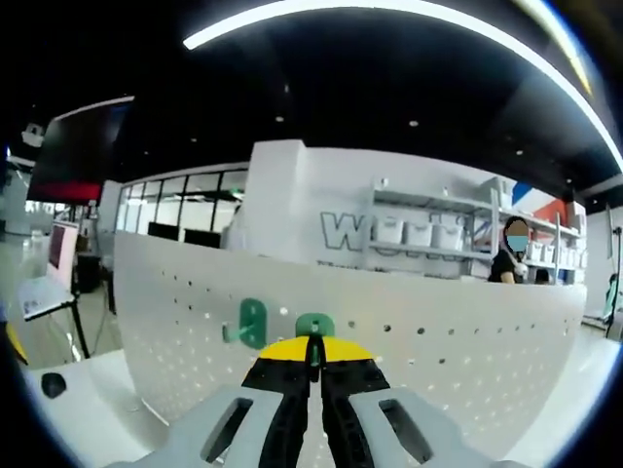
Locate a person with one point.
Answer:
(514, 255)

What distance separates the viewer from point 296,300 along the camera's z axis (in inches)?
5.75

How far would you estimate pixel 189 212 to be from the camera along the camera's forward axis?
369.0cm

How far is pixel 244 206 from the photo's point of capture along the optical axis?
8.664 ft

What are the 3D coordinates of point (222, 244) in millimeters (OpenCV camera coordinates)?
(-1209, 32, 2509)

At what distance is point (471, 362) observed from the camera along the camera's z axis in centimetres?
10.9

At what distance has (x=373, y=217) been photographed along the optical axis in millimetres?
2024

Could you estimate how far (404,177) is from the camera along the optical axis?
2478 millimetres

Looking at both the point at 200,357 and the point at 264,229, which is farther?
the point at 264,229

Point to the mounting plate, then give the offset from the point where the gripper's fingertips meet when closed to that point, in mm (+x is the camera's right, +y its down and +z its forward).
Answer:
(447, 341), offset (87, 19, -10)

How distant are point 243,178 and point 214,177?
0.71m

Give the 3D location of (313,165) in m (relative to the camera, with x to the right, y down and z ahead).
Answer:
(-0.015, -1.069, 2.752)

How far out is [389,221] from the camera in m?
1.90

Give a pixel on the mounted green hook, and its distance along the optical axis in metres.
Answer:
(251,323), 0.153 metres

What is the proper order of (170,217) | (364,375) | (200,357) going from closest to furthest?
(364,375), (200,357), (170,217)

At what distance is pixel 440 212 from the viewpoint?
2332 mm

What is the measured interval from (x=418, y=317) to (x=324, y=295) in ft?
0.23

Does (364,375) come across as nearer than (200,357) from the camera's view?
Yes

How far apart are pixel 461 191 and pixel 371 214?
5.189ft

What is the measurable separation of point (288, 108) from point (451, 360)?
100.24 inches
